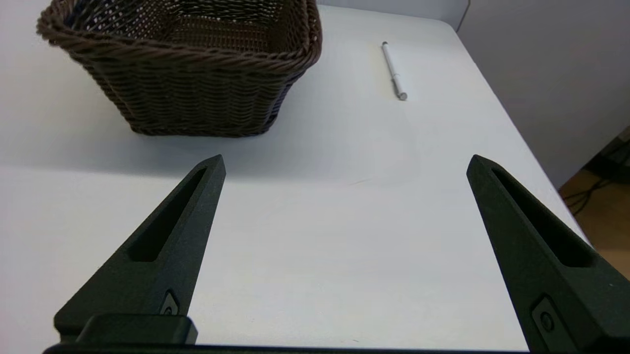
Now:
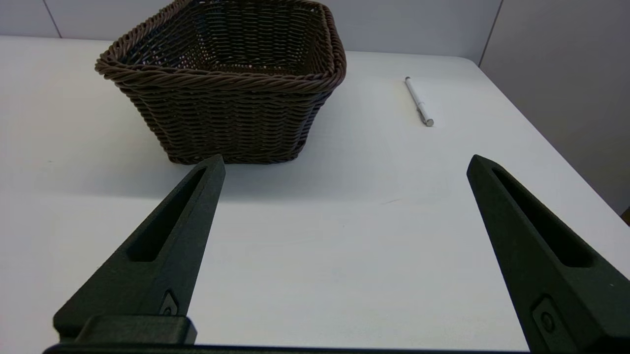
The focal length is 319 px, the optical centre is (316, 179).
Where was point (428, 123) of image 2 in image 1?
[402, 97]
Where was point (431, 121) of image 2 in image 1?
[404, 95]
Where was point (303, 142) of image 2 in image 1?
[274, 116]
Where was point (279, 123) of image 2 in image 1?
[250, 99]
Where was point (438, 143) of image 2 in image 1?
[408, 119]
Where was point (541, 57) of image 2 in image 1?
[517, 27]
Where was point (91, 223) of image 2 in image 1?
[51, 201]
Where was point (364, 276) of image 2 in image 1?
[330, 257]
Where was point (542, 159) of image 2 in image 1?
[503, 139]
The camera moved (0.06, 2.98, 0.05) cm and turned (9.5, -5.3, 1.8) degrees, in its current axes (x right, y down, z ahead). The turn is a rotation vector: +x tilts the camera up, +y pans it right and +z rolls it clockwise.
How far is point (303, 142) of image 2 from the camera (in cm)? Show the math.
In image 1: (274, 116)
Lens distortion: small
Corrected for the turn = (274, 116) rotated by (-9.5, 5.3, -1.8) degrees = (303, 171)
Shift in y = 171 - 142 = 29 px
Pixels from centre = 171 - 179 = -8 px
Depth = (focal length · move down - pixels from centre · move ahead) / shift = (319 · 2.98 - (-8) · 0.05) / 29 = (950.62 - (-0.4)) / 29 = 951.02 / 29 = 32.8 cm
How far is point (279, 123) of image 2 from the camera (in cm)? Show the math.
In image 1: (250, 99)
Lens distortion: small
Corrected for the turn = (250, 99) rotated by (-9.5, 5.3, -1.8) degrees = (280, 156)
Shift in y = 156 - 123 = 33 px
Pixels from centre = 156 - 179 = -23 px
Depth = (focal length · move down - pixels from centre · move ahead) / shift = (319 · 2.98 - (-23) · 0.05) / 33 = (950.62 - (-1.15)) / 33 = 951.77 / 33 = 28.8 cm
